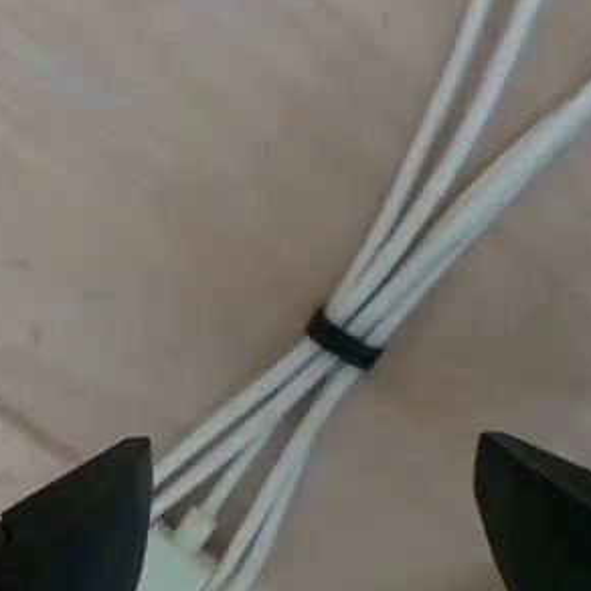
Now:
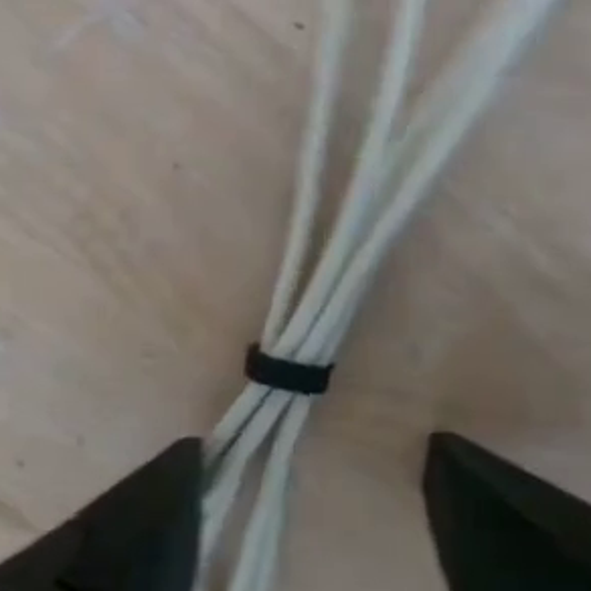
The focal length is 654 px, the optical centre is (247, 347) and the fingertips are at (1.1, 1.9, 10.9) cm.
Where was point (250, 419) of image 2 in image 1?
[291, 378]
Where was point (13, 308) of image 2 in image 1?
[105, 278]
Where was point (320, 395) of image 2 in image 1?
[369, 365]
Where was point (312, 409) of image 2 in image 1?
[359, 376]
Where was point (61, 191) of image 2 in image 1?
[155, 169]
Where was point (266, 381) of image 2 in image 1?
[320, 341]
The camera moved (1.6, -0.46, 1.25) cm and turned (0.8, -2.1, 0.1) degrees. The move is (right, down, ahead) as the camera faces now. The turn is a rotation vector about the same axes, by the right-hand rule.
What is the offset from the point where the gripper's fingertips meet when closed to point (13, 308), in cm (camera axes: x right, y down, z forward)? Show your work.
Same point in image 1: (105, 278)
Lens distortion: small
With the camera's turn undone = (105, 278) rotated by (-0.8, 2.1, -0.1) degrees = (130, 288)
Parallax in x = 130 - 13 = 117 px
Pixels from centre = 130 - 247 = -117 px
Depth = (focal length × move right - pixels from centre × move ahead) / parallax = (654 × 1.6 - (-117) × 1.25) / 117 = (1046.4 - (-146.25)) / 117 = 1192.65 / 117 = 10.2 cm
Right of the camera = (x - centre x) × depth / focal length = (13 - 247) × 10.2 / 654 = -3.6 cm
Down from the camera = (y - centre y) × depth / focal length = (308 - 347) × 10.2 / 654 = -0.6 cm
Offset = (right, down, depth) - fingertips = (-3.6, -0.6, 10.2) - (1.1, 1.9, 10.9) = (-4.7, -2.5, -0.7) cm
Between the fingers? no
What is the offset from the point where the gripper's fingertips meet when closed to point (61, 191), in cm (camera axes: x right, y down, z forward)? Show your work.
Same point in image 1: (155, 169)
Lens distortion: small
With the camera's turn undone = (155, 169) rotated by (-0.8, 2.1, -0.1) degrees = (179, 180)
Parallax in x = 179 - 61 = 118 px
Pixels from centre = 179 - 247 = -68 px
Depth = (focal length × move right - pixels from centre × move ahead) / parallax = (654 × 1.6 - (-68) × 1.25) / 118 = (1046.4 - (-85)) / 118 = 1131.4 / 118 = 9.6 cm
Right of the camera = (x - centre x) × depth / focal length = (61 - 247) × 9.6 / 654 = -2.7 cm
Down from the camera = (y - centre y) × depth / focal length = (191 - 347) × 9.6 / 654 = -2.3 cm
Offset = (right, down, depth) - fingertips = (-2.7, -2.3, 9.6) - (1.1, 1.9, 10.9) = (-3.8, -4.2, -1.3) cm
Between the fingers? no
